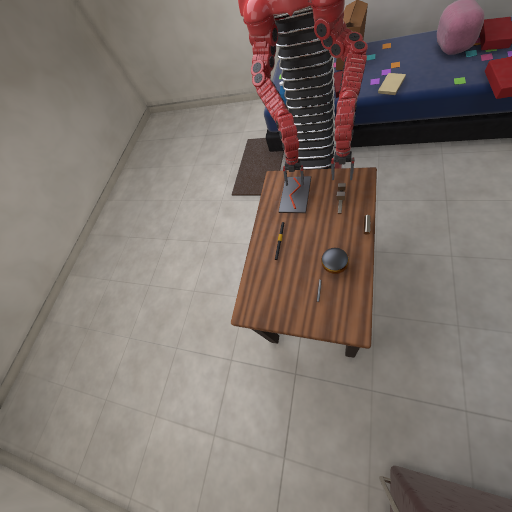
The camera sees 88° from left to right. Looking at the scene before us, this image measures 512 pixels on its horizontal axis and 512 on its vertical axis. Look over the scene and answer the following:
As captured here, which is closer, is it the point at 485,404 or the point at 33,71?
the point at 485,404

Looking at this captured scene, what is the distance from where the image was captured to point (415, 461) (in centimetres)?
151.4

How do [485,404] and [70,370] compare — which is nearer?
[485,404]

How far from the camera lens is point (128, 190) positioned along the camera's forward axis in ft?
10.736

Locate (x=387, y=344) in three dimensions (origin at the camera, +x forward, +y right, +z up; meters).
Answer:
(1.804, 0.895, -0.602)

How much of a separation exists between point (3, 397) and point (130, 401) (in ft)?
4.435

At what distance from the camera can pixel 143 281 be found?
8.528 ft

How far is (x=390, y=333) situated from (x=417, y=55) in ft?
7.593

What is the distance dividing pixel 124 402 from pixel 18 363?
1.276m

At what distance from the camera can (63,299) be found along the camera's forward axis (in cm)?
278.1

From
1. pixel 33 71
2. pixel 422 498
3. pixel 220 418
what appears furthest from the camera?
pixel 33 71

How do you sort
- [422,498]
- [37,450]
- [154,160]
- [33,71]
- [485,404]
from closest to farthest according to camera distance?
[422,498]
[485,404]
[37,450]
[33,71]
[154,160]

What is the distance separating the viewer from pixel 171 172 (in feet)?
10.498

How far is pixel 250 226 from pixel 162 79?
8.097ft

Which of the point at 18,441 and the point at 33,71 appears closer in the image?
the point at 18,441

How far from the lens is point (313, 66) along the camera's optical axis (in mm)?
1616

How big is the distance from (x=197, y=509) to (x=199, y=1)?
13.800 feet

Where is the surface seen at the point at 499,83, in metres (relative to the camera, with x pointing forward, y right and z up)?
(1.807, 1.659, 1.175)

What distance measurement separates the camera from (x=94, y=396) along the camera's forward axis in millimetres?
2215

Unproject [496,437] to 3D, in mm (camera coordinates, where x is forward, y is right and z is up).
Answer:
(1468, 1331, -1005)

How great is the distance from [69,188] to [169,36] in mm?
2006

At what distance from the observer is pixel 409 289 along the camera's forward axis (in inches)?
75.47

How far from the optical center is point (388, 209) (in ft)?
7.319
